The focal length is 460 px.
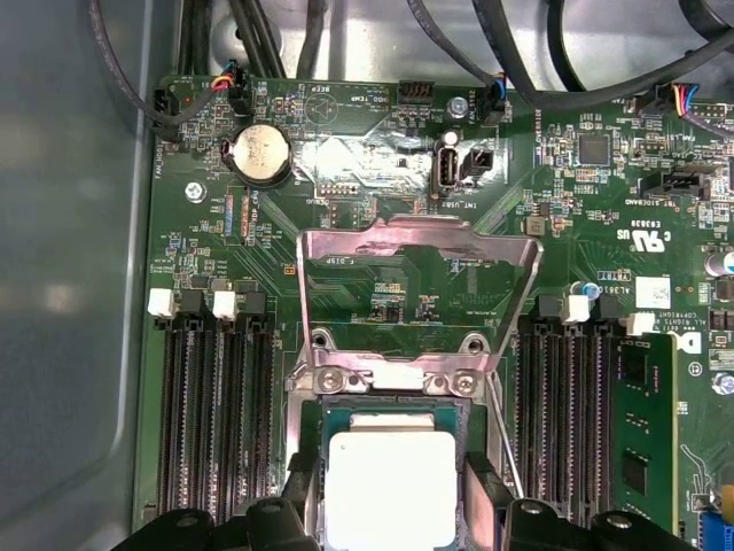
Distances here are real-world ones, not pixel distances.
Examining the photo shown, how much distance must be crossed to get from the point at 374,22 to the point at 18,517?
0.20 meters

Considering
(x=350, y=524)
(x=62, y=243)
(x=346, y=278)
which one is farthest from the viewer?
(x=346, y=278)

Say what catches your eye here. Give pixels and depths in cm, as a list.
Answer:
- green motherboard (379, 161): 16.6 cm
- printed board sticker (653, 290): 16.6 cm

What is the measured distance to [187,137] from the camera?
0.541 ft

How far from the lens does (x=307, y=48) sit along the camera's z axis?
0.598 feet

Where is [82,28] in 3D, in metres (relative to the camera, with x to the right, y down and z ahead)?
(-0.078, -0.069, 0.124)

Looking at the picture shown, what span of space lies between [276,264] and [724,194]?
169 mm

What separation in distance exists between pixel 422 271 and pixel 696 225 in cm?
10.5

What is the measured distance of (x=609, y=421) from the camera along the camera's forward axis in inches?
6.18

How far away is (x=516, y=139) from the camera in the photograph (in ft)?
0.55

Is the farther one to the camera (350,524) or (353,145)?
(353,145)

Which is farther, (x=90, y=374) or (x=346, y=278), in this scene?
(x=346, y=278)

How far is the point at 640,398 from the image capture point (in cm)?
14.4

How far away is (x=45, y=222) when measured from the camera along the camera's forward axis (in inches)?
4.40

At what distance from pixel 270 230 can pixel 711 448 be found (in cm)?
17.8

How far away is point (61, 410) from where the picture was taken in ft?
0.39

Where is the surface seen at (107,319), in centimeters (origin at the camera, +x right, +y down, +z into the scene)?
(-8.1, 1.2, 14.2)

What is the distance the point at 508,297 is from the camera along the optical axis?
16.4cm
